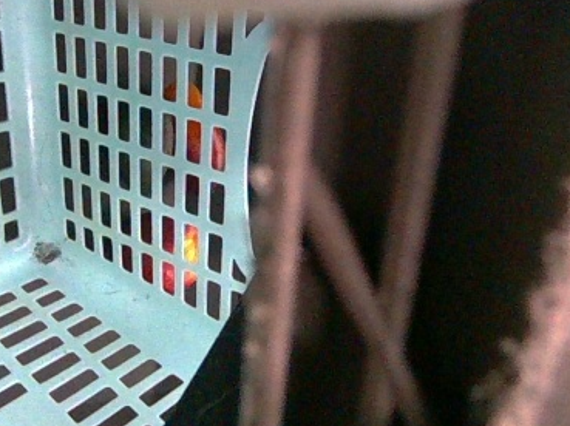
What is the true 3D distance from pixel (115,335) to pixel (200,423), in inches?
10.2 in
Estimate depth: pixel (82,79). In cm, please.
31.6 cm
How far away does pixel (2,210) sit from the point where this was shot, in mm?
351 mm
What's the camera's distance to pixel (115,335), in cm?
32.3 cm
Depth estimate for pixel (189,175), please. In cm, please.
29.9 cm
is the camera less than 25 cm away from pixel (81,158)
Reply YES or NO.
NO
